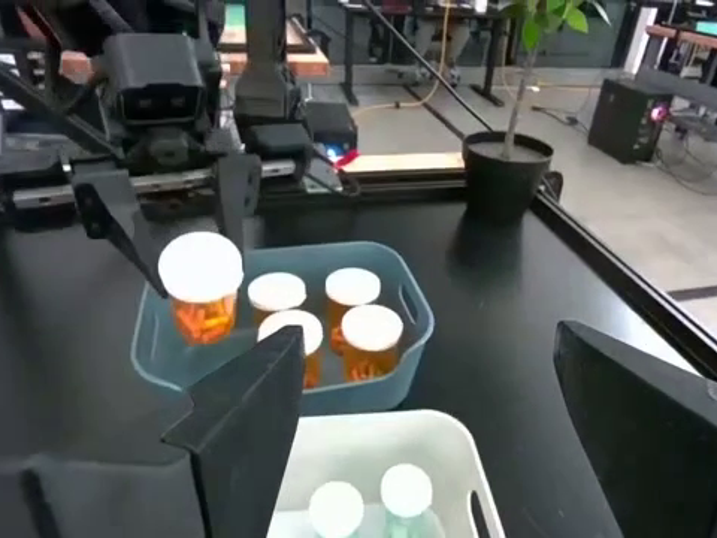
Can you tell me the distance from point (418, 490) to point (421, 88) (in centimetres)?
446.5

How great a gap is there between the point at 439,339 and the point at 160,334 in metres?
0.234

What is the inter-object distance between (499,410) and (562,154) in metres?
3.280

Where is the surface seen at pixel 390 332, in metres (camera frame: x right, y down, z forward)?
(0.024, 0.046, 0.352)

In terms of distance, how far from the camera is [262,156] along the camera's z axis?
0.340 metres

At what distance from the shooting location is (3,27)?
158.0 centimetres

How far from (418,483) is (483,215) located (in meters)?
0.453

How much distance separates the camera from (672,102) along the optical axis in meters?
2.984

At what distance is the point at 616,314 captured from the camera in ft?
1.559

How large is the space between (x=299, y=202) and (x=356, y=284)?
29.3cm

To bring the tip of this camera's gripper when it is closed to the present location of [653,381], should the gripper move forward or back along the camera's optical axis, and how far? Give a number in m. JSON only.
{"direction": "back", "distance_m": 0.037}

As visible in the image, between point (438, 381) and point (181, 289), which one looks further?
point (438, 381)

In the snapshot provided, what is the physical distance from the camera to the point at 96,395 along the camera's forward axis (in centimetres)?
38.9

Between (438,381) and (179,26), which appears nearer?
(179,26)

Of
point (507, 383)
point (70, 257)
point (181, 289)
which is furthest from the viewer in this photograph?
point (70, 257)

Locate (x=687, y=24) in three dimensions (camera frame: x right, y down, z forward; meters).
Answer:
(2.084, -1.545, 2.863)

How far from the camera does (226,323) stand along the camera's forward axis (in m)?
0.314

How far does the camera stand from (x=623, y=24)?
4469 mm

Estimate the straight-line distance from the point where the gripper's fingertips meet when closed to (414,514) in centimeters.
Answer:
17.3

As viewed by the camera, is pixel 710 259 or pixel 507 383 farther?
pixel 710 259

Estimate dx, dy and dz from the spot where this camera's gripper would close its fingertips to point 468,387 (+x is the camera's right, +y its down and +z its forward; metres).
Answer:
(0.072, 0.080, 0.286)

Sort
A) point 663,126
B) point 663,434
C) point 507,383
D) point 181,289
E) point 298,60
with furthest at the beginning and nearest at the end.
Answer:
point 663,126 → point 298,60 → point 507,383 → point 181,289 → point 663,434

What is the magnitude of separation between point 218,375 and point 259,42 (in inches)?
22.18

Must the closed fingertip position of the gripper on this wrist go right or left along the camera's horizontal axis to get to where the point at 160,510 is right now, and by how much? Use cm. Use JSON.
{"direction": "left", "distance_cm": 4.0}

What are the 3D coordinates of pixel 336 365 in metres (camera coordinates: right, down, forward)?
(-0.017, 0.081, 0.413)

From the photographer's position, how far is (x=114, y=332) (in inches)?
17.74

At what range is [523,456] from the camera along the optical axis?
1.115ft
